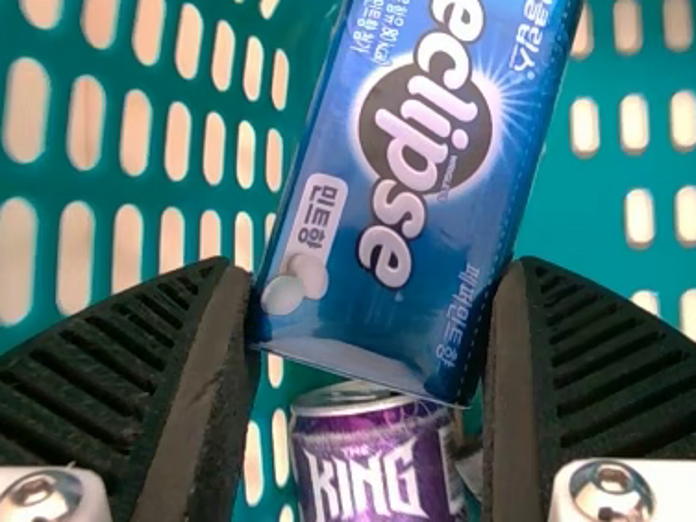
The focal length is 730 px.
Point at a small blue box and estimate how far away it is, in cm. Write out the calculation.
Location: (434, 97)
Edge pixels: (307, 123), (530, 185)
Span in pixels = sqrt((530 - 307)^2 + (185 - 123)^2) = 231 px
Real span: about 3.8 cm
Distance from the camera = focal length * real span / span in pixels = 730 * 3.8 / 231 = 12.0 cm
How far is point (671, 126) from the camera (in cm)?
26.8
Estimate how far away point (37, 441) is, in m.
0.080
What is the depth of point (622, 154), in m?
0.271
